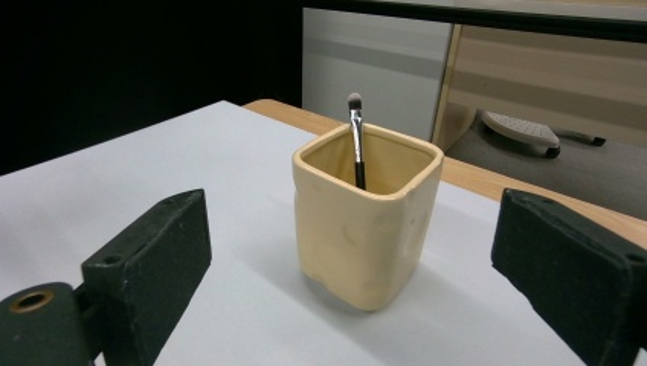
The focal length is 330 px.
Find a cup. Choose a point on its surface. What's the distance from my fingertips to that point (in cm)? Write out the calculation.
Where the fingertips would meet: pixel (349, 202), depth ≈ 11.2 cm
Cup: pixel (366, 218), depth ≈ 18.7 cm
Ahead = object depth − fingertip depth = 18.7 − 11.2 = 7.5 cm
Right of the fingertips ≈ 1.6 cm
Down from the fingertips ≈ 1.4 cm
Distance = √(ahead² + right² + down²) = √(7.5² + 1.6² + 1.4²) = 7.8 cm
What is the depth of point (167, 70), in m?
1.230
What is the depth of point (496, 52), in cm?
119.5
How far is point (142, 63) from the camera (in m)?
1.149
